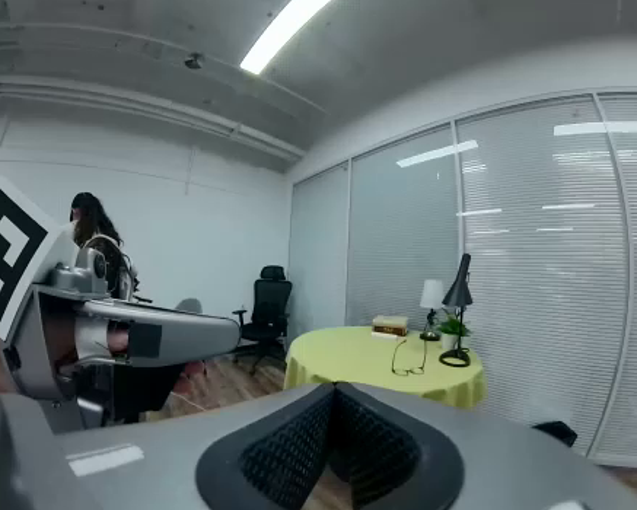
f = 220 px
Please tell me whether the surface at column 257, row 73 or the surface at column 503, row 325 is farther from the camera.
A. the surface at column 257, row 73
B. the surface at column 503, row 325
A
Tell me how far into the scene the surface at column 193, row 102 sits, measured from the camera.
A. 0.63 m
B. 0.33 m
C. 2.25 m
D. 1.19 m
C
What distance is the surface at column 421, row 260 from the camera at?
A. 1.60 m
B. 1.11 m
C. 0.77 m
A
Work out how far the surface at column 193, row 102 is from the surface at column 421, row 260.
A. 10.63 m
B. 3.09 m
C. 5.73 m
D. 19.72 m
B
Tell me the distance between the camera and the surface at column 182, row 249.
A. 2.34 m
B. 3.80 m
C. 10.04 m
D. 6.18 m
A
